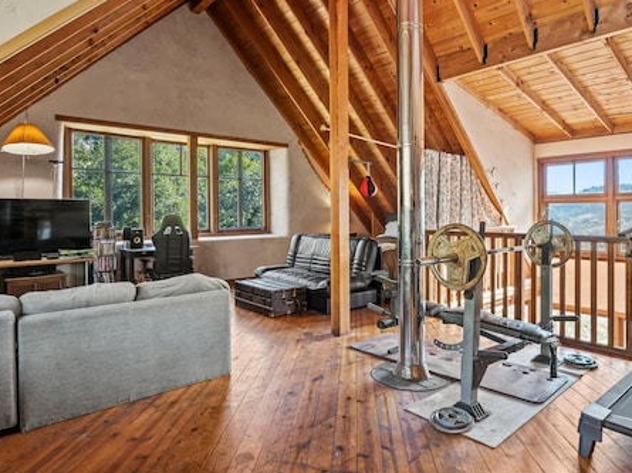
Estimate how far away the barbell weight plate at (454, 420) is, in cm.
251.4
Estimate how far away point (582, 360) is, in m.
3.449
